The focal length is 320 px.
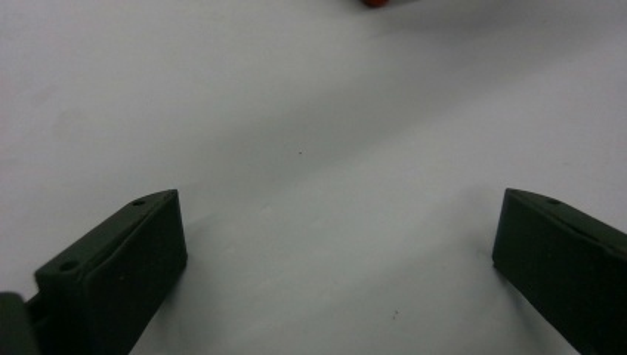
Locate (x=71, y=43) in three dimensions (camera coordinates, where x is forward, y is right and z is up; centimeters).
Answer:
(13.5, -10.2, 5.7)

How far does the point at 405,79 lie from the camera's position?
0.428ft

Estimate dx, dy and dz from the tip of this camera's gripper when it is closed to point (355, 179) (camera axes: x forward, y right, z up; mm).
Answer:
(-5, 4, 6)

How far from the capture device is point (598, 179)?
0.11 m

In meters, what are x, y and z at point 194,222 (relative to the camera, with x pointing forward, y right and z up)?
(0.099, -0.036, -0.014)

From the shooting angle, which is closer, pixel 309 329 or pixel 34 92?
pixel 309 329

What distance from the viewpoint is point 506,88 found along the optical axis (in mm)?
130

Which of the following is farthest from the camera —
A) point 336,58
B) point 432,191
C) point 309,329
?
point 336,58

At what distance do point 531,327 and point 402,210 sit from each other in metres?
0.05

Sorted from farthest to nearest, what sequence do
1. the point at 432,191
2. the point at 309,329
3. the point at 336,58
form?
the point at 336,58, the point at 432,191, the point at 309,329

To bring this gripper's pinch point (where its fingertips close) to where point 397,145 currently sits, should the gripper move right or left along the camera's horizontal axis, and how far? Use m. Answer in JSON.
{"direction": "right", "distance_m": 0.020}

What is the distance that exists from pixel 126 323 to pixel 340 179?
7.0 centimetres

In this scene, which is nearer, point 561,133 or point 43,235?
point 43,235

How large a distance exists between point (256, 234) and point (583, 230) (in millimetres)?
79

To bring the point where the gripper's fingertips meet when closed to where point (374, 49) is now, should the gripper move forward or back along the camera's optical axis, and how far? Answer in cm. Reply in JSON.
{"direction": "forward", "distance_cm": 2.6}

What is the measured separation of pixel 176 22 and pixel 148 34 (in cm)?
1.3

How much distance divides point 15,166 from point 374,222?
12.1 cm

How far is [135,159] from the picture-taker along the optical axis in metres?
0.11

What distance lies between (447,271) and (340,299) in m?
0.03

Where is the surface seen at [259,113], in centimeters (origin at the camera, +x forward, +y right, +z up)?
(12.0, -2.0, 2.4)

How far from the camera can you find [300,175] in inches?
4.25

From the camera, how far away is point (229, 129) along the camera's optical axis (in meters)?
0.12

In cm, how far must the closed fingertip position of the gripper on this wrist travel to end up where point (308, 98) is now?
4.1

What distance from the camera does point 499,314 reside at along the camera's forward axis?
3.49 inches

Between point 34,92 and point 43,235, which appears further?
point 34,92

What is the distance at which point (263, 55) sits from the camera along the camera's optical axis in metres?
0.14

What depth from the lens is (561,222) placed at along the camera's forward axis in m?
0.07
